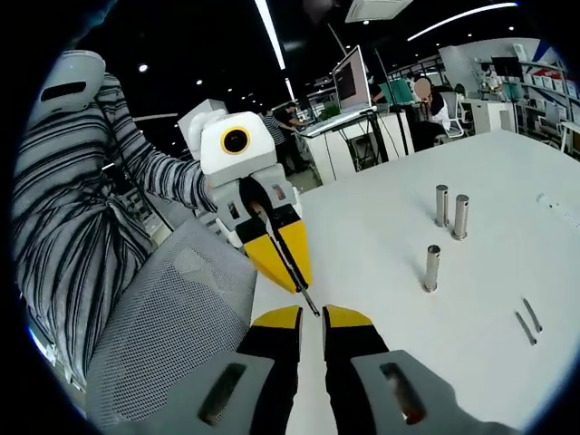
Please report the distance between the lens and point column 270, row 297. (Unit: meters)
Around 0.274 m.
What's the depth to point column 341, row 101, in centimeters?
It's about 77.2 cm away.
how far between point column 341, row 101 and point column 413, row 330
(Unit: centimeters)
93.1 cm
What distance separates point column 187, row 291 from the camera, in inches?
That's 9.1 in.
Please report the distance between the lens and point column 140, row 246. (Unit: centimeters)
Depth: 22.1 cm.
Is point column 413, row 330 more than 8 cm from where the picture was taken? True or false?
true
